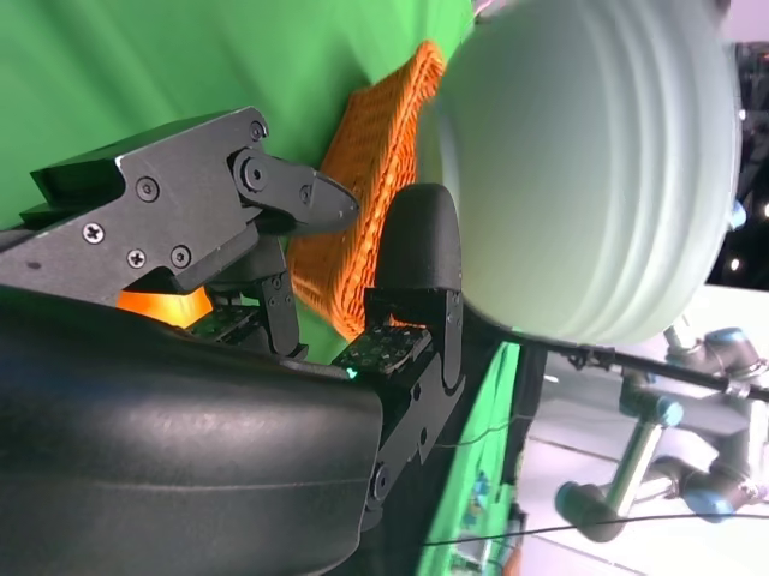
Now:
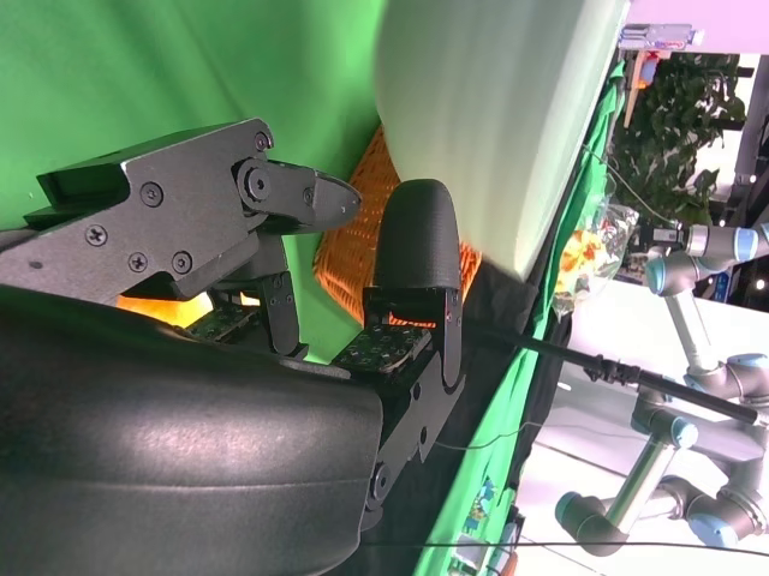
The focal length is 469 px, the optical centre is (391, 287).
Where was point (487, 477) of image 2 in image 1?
[481, 471]
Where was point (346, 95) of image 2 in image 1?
[299, 106]
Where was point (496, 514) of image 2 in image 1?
[496, 510]
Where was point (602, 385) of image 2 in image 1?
[588, 374]
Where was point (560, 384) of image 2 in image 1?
[547, 377]
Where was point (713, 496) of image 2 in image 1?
[705, 470]
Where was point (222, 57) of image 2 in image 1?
[173, 76]
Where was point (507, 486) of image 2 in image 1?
[504, 481]
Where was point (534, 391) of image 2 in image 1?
[520, 384]
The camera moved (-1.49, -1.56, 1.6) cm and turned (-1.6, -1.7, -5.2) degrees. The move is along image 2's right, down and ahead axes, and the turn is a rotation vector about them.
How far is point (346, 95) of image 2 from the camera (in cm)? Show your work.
In image 1: (299, 106)
Lens distortion: small
Corrected for the turn = (299, 106) rotated by (1.6, 1.7, 5.2) degrees = (330, 85)
Disparity in x = 330 − 346 = -16 px
Pixels from centre = 330 − 391 = -61 px
Depth = (focal length × move right − pixels from centre × move ahead) / disparity = (469 × (-1.49) − (-61) × 1.6) / (-16) = (-698.81 − (-97.6)) / (-16) = -601.21 / (-16) = 37.6 cm
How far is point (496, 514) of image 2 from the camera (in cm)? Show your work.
In image 1: (496, 510)
Lens distortion: small
Corrected for the turn = (496, 510) rotated by (1.6, 1.7, 5.2) degrees = (489, 505)
Disparity in y = 505 − 514 = -9 px, too small to triangulate
Depth ≈ 110.2 cm
